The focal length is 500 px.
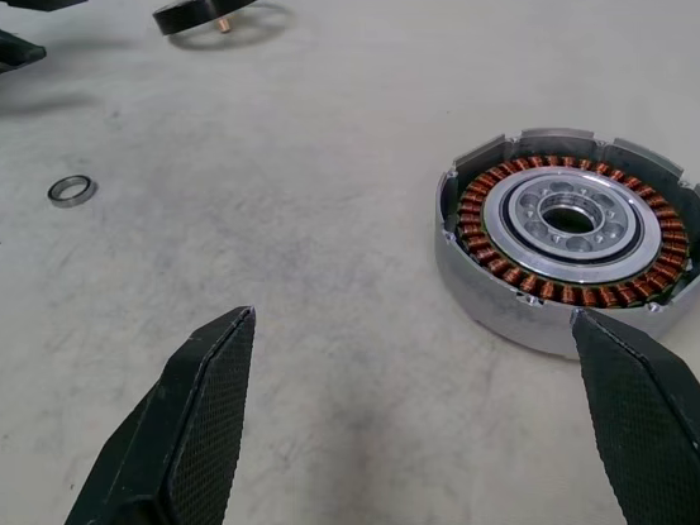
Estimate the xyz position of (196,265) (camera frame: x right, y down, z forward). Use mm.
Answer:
(-59, 1, 194)

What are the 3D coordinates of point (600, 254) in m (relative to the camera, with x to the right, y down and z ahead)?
(0.076, -0.002, 0.150)

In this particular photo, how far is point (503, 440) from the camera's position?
13.8cm

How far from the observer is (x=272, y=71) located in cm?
30.1

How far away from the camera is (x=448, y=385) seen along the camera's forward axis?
152mm

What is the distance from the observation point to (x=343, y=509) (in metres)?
0.130

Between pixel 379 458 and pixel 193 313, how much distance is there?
83mm

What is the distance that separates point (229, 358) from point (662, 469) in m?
0.069

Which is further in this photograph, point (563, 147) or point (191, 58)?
point (191, 58)

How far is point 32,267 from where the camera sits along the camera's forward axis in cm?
20.0

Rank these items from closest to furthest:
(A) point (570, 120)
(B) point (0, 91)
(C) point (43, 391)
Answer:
(C) point (43, 391), (A) point (570, 120), (B) point (0, 91)

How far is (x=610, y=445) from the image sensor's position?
8.6 cm

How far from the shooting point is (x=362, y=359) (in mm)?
160

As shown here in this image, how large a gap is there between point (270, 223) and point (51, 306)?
0.284 feet

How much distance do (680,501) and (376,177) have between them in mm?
174

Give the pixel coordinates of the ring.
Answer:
(72, 189)

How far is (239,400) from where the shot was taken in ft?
0.313

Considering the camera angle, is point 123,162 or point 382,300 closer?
point 382,300
